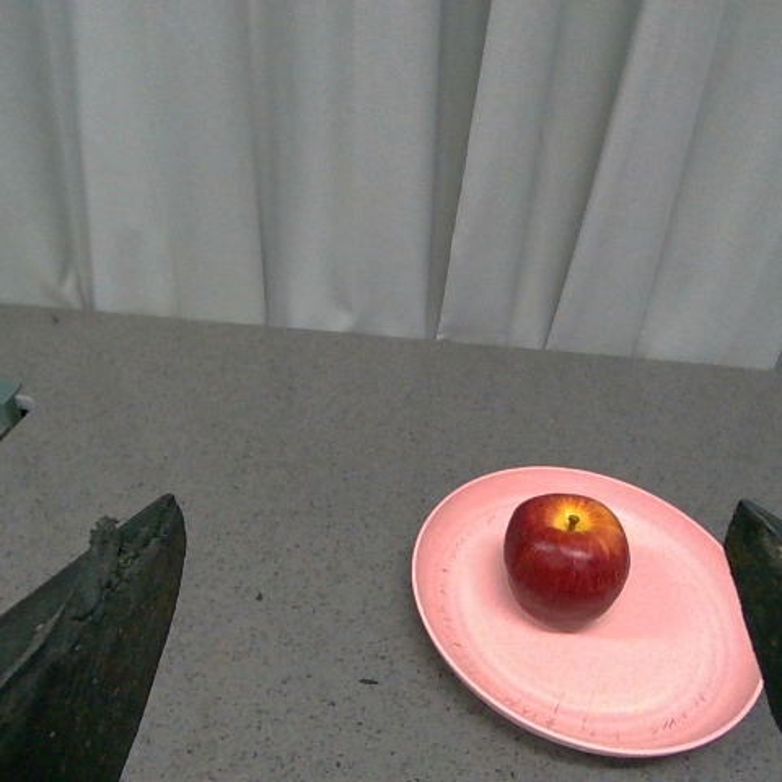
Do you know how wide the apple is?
7.5 centimeters
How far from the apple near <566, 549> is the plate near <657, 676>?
10.0 centimeters
